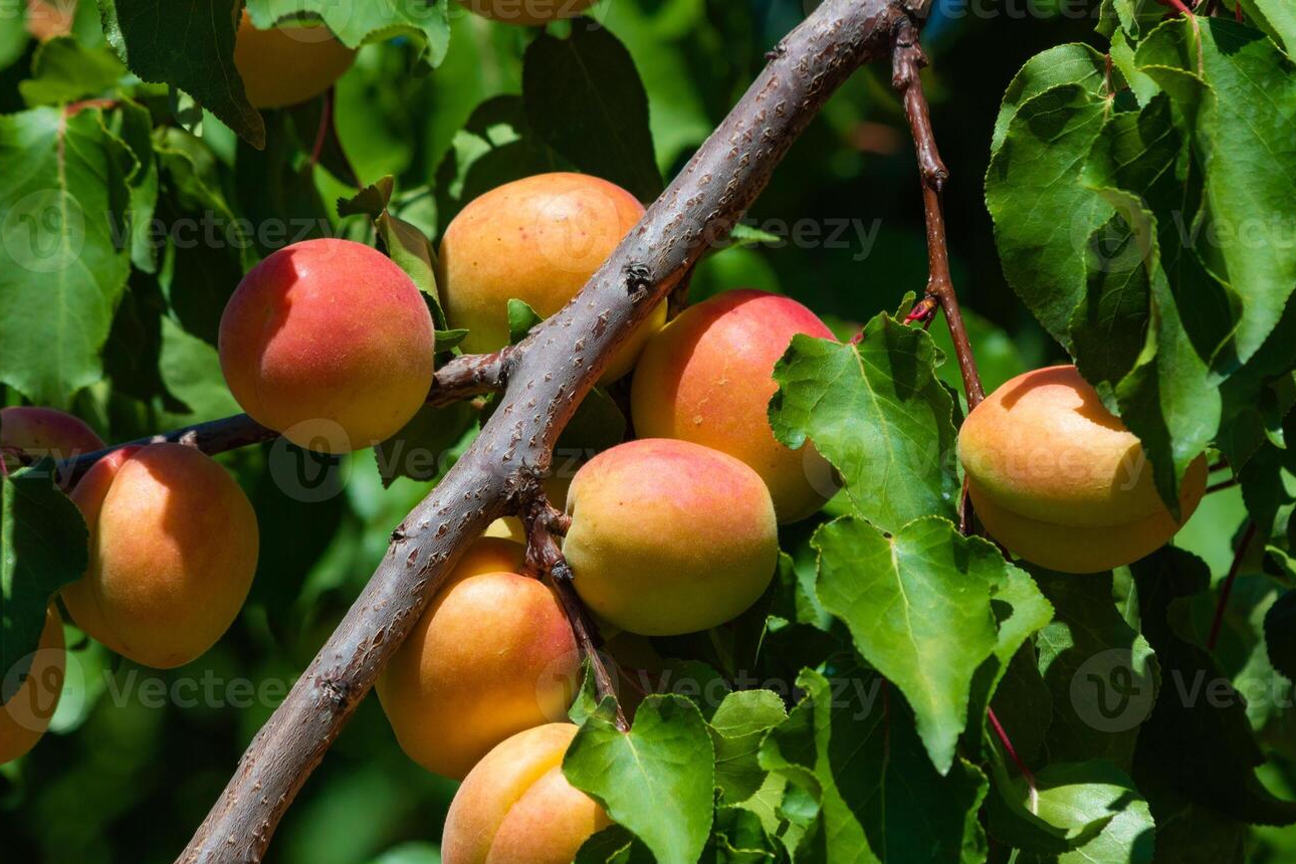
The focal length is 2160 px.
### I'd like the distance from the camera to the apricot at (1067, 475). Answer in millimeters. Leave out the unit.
429

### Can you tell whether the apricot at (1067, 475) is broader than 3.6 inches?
Nope

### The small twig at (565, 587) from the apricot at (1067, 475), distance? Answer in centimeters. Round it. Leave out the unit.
11

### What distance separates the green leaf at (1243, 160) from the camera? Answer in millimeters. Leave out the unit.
414

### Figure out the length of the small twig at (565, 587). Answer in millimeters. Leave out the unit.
55

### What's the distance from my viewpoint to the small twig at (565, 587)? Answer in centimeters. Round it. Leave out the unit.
47

